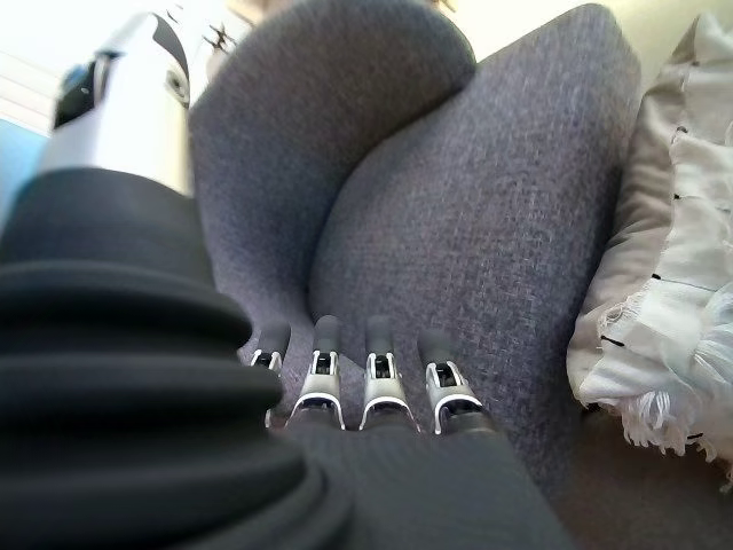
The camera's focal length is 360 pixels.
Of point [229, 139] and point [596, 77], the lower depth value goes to point [596, 77].
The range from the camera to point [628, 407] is 29.1 centimeters.
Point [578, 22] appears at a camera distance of 45.3 centimeters.
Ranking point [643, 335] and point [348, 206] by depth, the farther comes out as point [348, 206].
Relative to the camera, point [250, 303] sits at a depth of 62.2 centimeters.
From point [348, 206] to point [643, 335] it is 55.4 centimeters.
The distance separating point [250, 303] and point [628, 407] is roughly 51.2 centimeters.
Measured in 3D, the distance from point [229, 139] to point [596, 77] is 64.3 centimeters.
